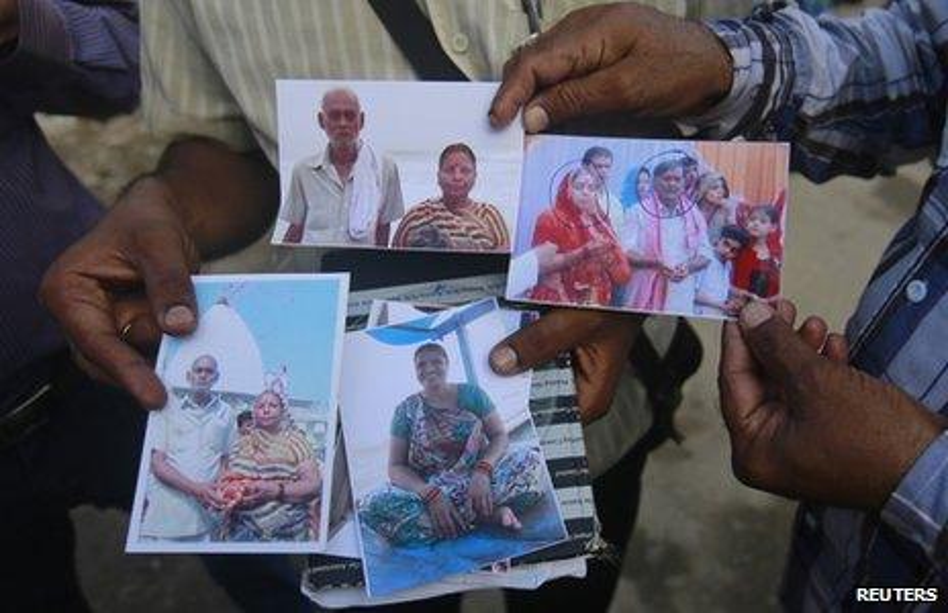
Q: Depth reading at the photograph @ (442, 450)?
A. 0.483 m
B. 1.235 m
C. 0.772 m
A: C
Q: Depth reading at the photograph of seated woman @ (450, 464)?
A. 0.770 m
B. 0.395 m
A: A
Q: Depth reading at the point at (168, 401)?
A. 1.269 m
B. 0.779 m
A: B
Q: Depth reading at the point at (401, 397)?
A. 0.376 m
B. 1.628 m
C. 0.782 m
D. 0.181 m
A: C
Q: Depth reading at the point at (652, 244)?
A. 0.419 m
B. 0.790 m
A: B
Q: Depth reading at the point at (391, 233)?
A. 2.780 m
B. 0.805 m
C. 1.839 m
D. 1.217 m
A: B
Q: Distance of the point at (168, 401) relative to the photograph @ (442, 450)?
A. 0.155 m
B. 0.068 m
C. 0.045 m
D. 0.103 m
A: A
